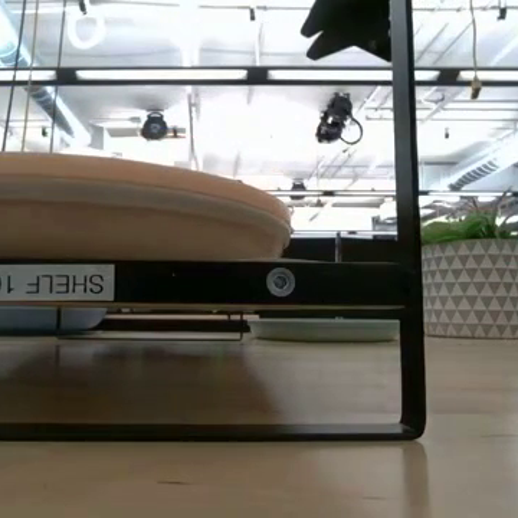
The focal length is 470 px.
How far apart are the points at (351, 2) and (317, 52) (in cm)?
5.1
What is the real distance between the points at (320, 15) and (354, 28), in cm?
5.0
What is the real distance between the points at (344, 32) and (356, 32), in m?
0.010
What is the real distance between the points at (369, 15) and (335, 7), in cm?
5.9
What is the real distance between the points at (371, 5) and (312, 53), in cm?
7.3
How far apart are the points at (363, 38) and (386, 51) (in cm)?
7.0
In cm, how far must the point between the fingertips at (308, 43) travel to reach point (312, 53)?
1.4
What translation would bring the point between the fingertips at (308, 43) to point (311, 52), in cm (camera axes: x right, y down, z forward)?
0.6, 0.2, 1.3
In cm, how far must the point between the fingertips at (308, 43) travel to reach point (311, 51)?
1.4
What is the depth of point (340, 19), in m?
0.445
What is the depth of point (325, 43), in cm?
43.7
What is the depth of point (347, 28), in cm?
43.8
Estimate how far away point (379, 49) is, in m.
0.495
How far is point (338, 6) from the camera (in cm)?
39.6
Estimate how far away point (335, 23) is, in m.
0.444
